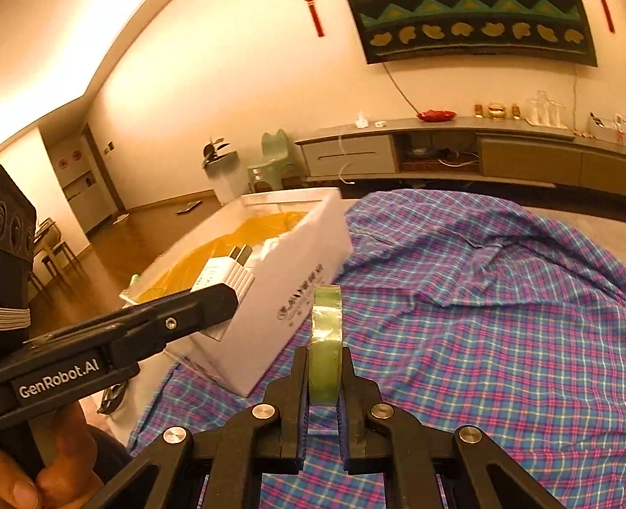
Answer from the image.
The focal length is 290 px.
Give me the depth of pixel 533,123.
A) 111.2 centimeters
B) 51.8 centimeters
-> A
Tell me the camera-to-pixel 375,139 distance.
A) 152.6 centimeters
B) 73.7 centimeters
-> A
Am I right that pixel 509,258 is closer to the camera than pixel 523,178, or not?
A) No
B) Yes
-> B
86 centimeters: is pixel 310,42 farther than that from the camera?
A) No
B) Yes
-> B
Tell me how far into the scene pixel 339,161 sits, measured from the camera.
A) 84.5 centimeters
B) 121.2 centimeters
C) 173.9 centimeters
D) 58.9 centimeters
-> C
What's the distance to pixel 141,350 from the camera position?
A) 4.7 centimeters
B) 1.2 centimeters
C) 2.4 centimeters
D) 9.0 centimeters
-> D
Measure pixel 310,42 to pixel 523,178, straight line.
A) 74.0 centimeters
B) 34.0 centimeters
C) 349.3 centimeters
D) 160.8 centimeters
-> D
